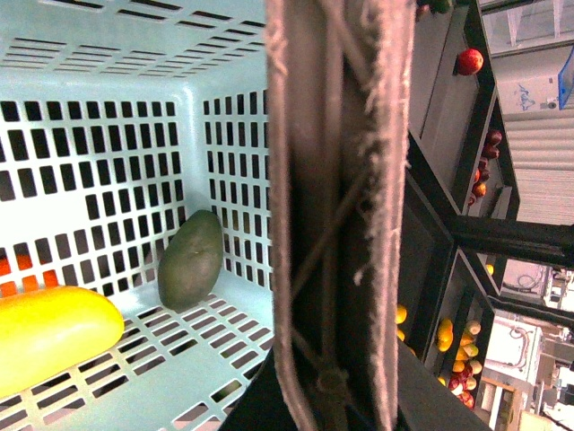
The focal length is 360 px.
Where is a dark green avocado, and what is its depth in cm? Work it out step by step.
Location: (189, 261)
Edge pixels: (170, 309), (214, 213)
Size in the image = √((214 − 170)² + (309 − 213)²) = 106 px
Physical size ≈ 9.6 cm
Depth = focal length × physical size ÷ size in the image = 360 × 9.6 ÷ 106 = 32.6 cm
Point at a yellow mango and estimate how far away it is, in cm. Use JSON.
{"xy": [50, 347], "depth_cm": 23.3}
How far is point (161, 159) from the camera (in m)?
0.33
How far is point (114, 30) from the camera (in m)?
0.18
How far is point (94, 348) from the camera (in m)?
0.26
